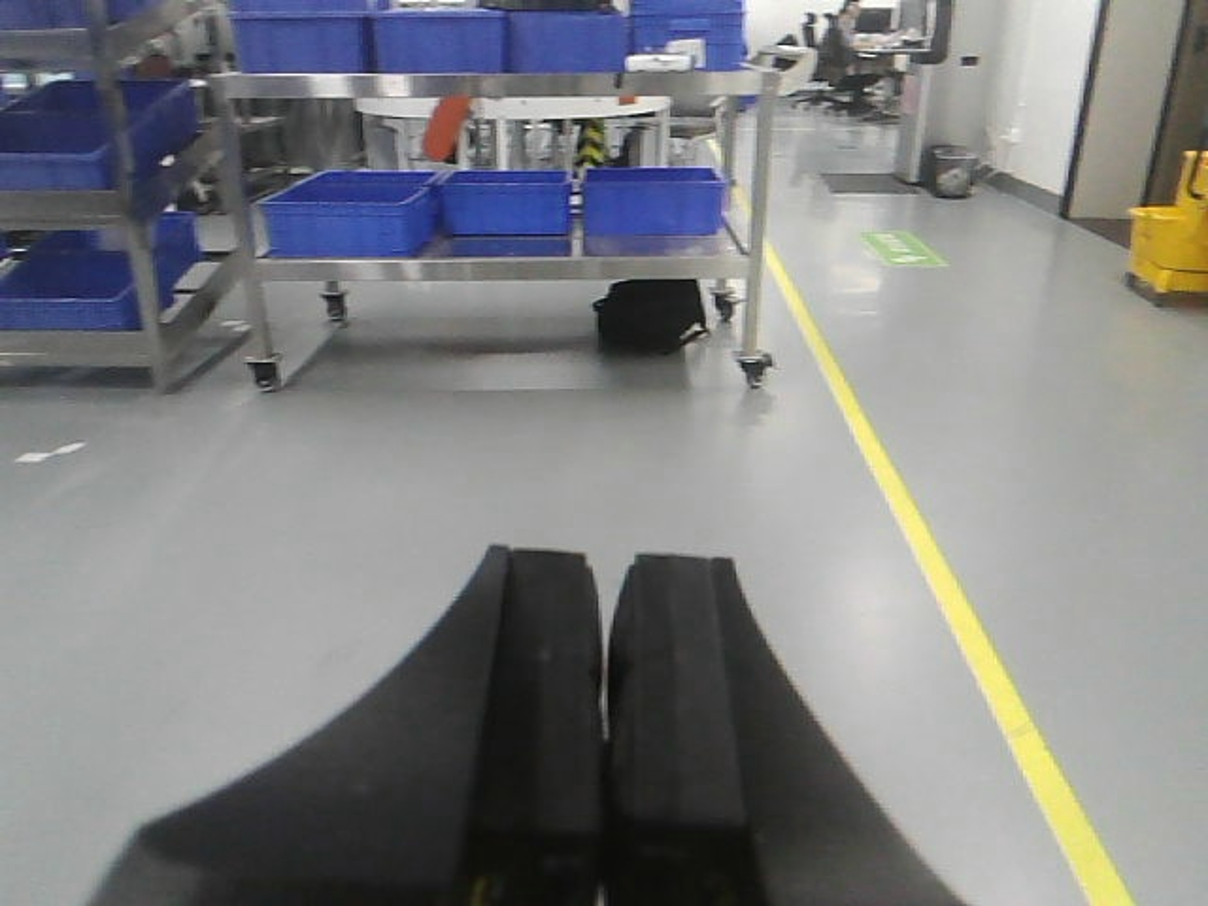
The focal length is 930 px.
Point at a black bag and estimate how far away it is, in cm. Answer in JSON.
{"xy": [646, 314], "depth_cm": 296.7}
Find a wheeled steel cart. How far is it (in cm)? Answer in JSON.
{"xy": [493, 85], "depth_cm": 246.1}
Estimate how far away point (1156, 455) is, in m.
2.240
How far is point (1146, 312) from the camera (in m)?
3.282
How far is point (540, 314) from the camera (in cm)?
337.8
